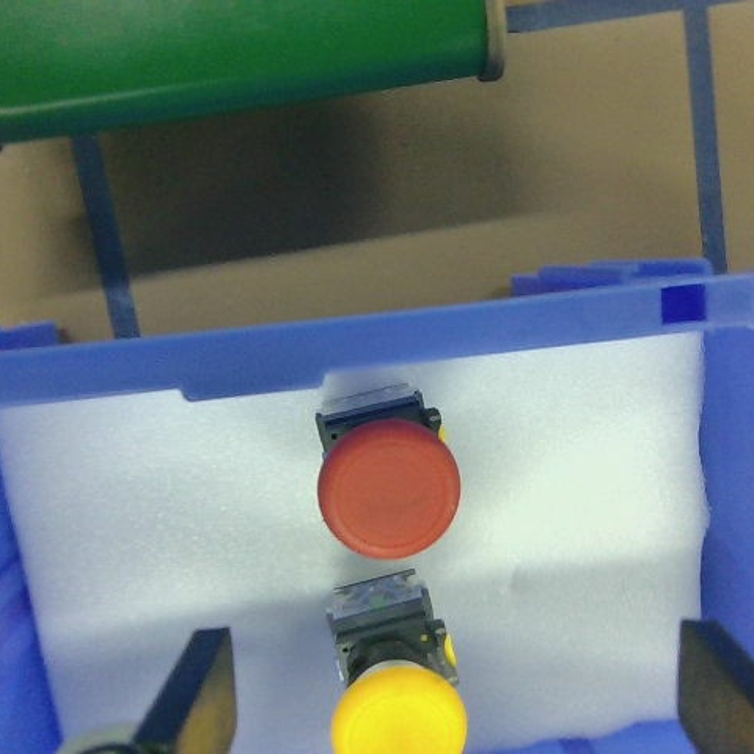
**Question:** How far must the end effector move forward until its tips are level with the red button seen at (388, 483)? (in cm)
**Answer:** 3.5 centimeters or so.

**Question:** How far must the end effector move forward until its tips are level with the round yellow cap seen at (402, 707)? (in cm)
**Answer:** 3.6 centimeters or so.

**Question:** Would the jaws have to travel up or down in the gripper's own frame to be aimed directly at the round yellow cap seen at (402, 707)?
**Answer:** Move the gripper down.

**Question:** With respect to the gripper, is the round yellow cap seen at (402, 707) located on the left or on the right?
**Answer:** The round yellow cap seen at (402, 707)? left.

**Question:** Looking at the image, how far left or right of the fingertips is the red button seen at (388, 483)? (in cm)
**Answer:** Probably 1.4 centimeters to the left.

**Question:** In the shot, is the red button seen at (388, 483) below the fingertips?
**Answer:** No.

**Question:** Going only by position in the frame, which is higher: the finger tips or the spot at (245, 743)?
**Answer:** In the frame, the finger tips appear higher than the spot at (245, 743).

